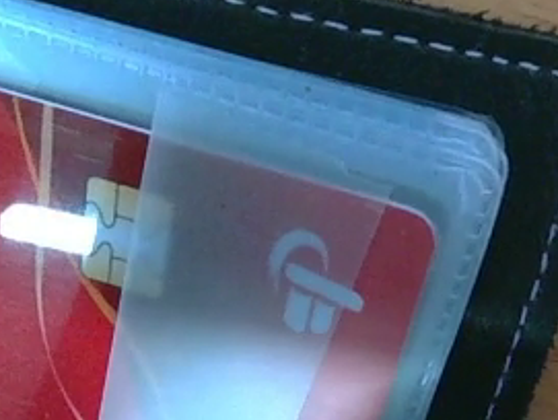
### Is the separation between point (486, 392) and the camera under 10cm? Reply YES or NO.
YES

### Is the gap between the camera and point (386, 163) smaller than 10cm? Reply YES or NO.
YES

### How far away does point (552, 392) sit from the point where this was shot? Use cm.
Somewhere near 8.3cm.

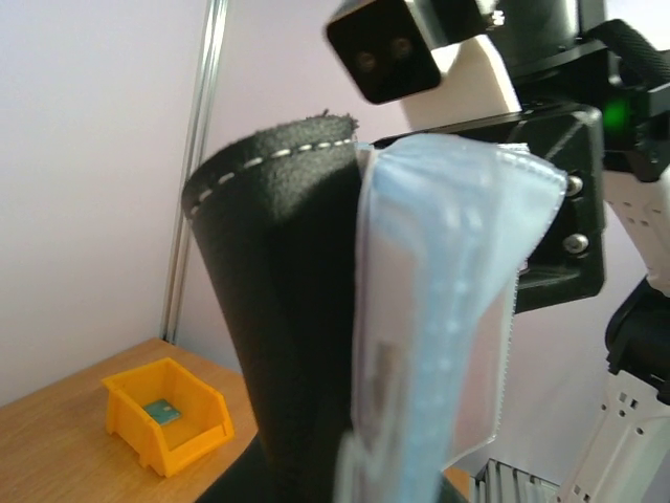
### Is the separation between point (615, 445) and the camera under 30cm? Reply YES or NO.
NO

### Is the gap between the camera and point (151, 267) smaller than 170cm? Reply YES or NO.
YES

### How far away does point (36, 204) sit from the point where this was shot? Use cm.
Somewhere near 58.7cm.

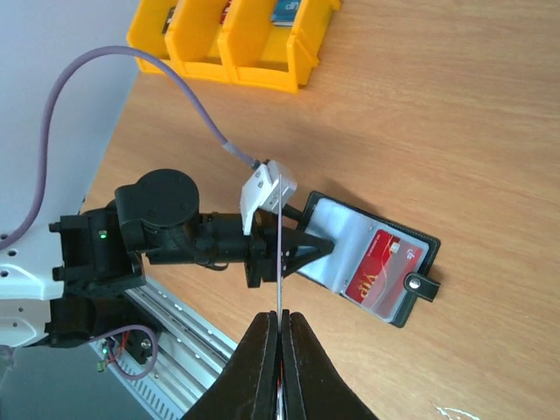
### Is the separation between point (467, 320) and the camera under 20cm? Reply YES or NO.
NO

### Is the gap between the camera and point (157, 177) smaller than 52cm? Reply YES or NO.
YES

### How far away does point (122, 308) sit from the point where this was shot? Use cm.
Somewhere near 55.9cm.

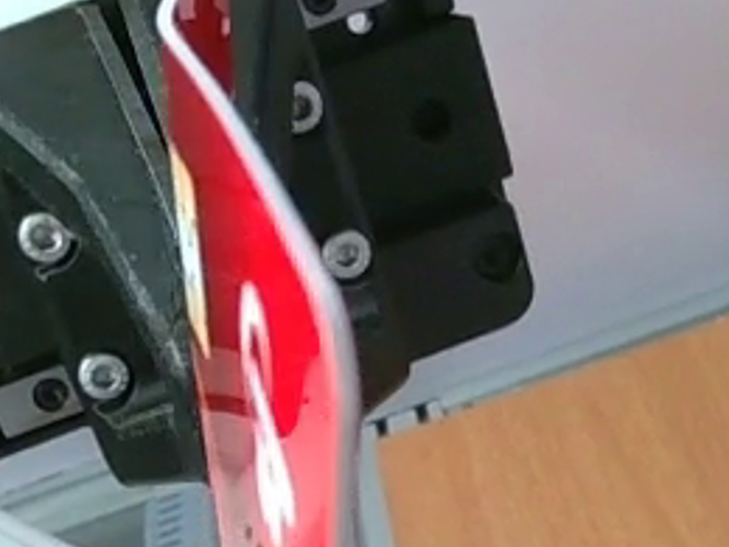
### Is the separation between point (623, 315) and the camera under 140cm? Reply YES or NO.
YES

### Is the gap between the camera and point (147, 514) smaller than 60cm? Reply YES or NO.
NO

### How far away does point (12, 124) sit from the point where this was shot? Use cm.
Somewhere near 12.7cm.

